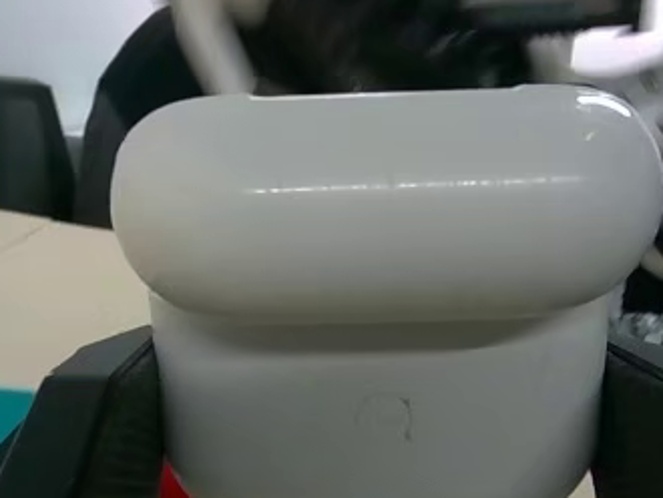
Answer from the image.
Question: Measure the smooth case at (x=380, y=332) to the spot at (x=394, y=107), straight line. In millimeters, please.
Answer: They're about 23 mm apart.

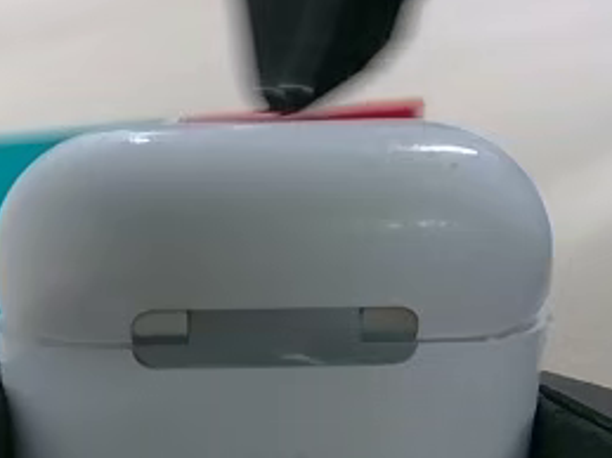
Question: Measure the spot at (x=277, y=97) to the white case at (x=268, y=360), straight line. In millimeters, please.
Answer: They're about 75 mm apart.

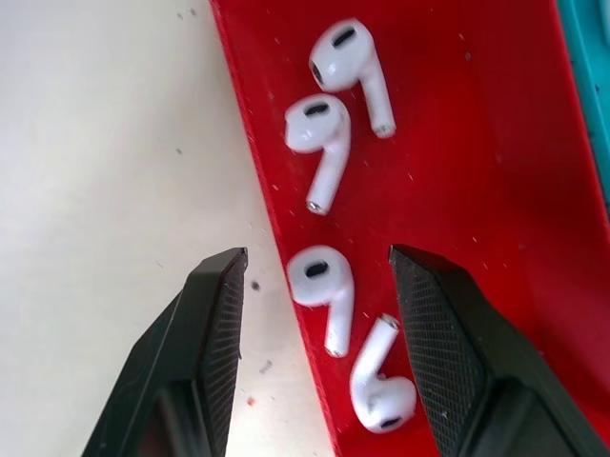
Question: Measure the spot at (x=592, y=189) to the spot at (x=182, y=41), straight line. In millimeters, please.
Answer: They're about 124 mm apart.

